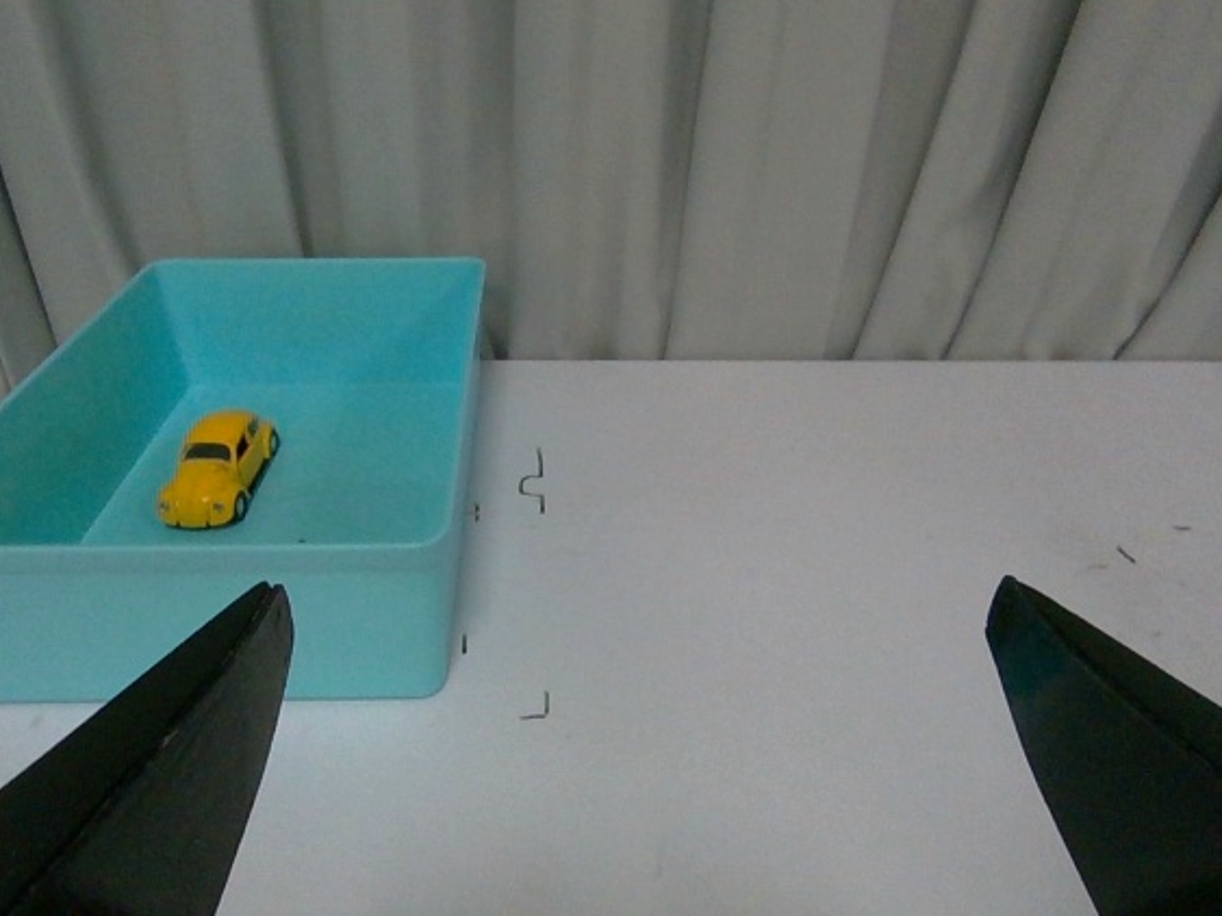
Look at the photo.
1. how far away is the turquoise bin at column 419, row 591 from the yellow beetle toy at column 215, row 472
A. 12.6 cm
B. 7.8 cm
C. 20.3 cm
C
2. how wide would u say the yellow beetle toy at column 215, row 472 is
A. 2.3 cm
B. 4.6 cm
C. 9.1 cm
D. 18.2 cm
B
3. What's the z-distance of the turquoise bin at column 419, row 591 from the camera?
A. 35.5 cm
B. 62.7 cm
A
4. The yellow beetle toy at column 215, row 472: how long?
A. 8.0 cm
B. 16.6 cm
A
5. For this image, determine the depth of the yellow beetle toy at column 215, row 472.
A. 21.0 cm
B. 32.3 cm
C. 13.6 cm
D. 49.8 cm
D
